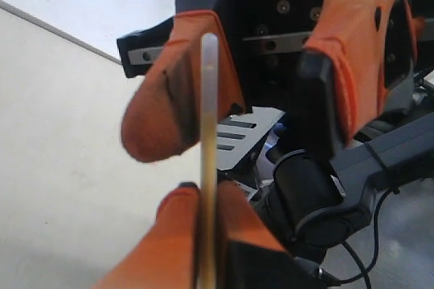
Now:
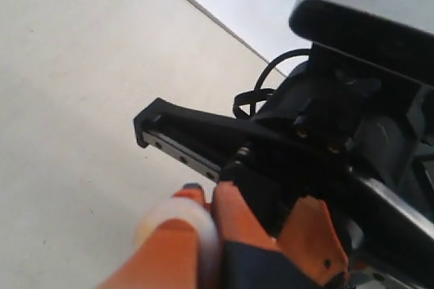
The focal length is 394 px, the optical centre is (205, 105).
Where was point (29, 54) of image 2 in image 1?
out of view
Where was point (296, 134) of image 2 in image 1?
moved
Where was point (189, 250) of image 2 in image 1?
on the gripper
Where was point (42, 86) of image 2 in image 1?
out of view
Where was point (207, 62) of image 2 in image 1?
[106, 102]
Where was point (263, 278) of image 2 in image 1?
on the gripper
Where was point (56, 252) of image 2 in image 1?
out of view
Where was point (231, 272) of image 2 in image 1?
on the gripper
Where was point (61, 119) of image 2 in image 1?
out of view
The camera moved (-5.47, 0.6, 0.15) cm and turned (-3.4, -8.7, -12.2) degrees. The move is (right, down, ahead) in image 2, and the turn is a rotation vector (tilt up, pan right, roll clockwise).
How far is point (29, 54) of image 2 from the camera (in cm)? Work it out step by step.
In image 1: out of view, so can't triangulate
Depth ~ 42.2 cm
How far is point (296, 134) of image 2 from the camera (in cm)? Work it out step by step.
In image 1: it moved, so can't triangulate
Depth ~ 16.1 cm
